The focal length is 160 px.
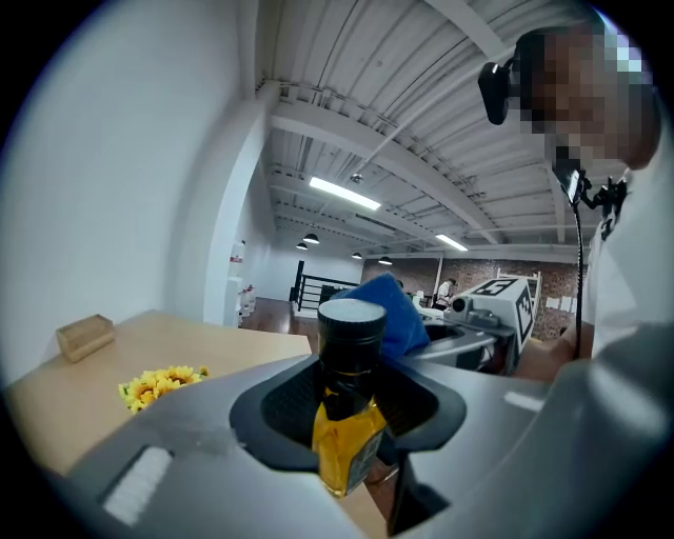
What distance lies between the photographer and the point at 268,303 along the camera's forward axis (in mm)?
3957

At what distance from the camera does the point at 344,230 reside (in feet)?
15.544

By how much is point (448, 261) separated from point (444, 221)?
64.20 inches

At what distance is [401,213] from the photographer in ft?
11.983

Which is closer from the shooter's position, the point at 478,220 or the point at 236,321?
the point at 236,321

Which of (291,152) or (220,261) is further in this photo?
(291,152)

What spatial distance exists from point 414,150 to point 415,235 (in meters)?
2.748

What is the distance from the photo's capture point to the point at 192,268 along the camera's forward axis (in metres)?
0.910

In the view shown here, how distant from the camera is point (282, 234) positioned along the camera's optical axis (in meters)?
4.462

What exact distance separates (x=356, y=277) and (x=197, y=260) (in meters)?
4.302

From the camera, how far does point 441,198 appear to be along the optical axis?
2.037 meters

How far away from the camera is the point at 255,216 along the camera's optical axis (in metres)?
2.893

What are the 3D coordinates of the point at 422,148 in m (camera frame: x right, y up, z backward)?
(1.067, 1.591, -1.610)

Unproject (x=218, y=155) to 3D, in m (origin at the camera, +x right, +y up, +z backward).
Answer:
(-0.944, 0.914, -0.894)

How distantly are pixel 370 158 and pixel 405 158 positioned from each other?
1.667 ft

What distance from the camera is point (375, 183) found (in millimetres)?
2706

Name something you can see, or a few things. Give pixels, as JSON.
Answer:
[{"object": "black cap", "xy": [352, 335]}, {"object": "cloth", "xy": [392, 315]}]

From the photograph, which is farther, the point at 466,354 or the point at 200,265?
the point at 200,265
